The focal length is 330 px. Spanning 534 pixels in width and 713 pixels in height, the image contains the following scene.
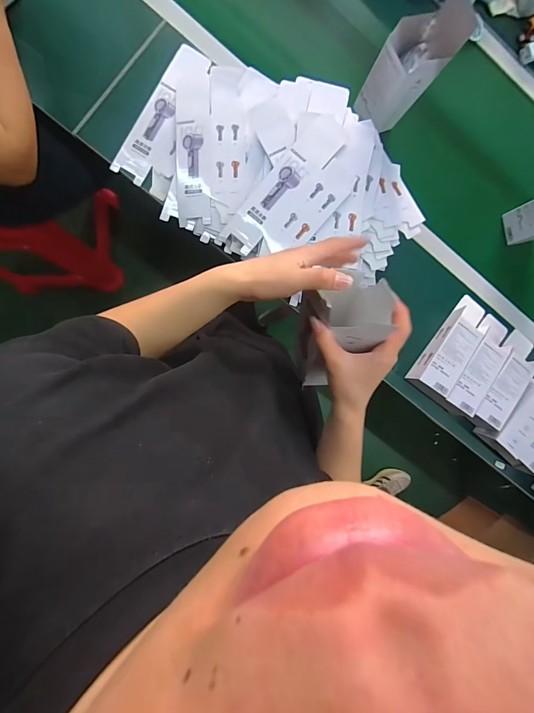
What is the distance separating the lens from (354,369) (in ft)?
1.319

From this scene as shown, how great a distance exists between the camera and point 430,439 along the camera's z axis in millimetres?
1598

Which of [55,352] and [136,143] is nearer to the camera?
[55,352]

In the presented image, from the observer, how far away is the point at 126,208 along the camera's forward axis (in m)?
1.340

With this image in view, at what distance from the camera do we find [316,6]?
812mm

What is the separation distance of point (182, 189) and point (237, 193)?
11.2cm

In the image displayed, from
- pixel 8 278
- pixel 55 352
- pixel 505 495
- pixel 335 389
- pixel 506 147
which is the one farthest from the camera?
pixel 505 495

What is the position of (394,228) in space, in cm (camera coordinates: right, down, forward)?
(24.9, -25.0, 65.0)

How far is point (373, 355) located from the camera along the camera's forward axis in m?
0.399

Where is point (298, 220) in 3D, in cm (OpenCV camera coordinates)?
(5.8, -25.3, 62.0)

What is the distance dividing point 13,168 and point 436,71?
2.397 feet

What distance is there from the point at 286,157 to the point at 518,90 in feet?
1.909

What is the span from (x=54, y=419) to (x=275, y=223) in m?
0.549

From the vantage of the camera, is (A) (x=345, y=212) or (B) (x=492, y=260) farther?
(B) (x=492, y=260)

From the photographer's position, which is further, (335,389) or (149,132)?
(149,132)

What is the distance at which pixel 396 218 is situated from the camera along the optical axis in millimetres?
648

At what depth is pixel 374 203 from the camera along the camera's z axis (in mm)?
644

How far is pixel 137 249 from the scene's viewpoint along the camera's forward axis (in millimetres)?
1422

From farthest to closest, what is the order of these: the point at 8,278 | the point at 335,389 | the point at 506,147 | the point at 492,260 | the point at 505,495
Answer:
the point at 505,495 → the point at 8,278 → the point at 492,260 → the point at 506,147 → the point at 335,389

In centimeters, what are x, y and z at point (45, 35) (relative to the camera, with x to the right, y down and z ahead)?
(-56.5, -81.7, 84.8)

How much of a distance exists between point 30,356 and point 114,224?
1.401m

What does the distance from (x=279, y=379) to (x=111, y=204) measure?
122.4 centimetres

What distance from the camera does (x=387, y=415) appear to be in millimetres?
1703
